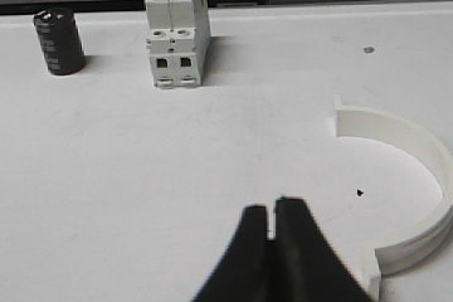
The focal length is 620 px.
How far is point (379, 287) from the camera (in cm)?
29.1
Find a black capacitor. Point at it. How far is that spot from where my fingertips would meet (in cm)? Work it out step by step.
Where the fingertips would meet: pixel (284, 251), depth ≈ 11.7 cm
Black capacitor: pixel (55, 27), depth ≈ 46.7 cm
Forward = object depth - fingertip depth = 46.7 - 11.7 = 35.0 cm
Right of the fingertips ≈ -16.3 cm
Down from the fingertips ≈ -7.3 cm
Total distance = √(forward² + right² + down²) = √(35.0² + (-16.3)² + (-7.3)²) = 39.3 cm
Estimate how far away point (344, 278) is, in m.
0.086
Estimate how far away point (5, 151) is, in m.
0.413
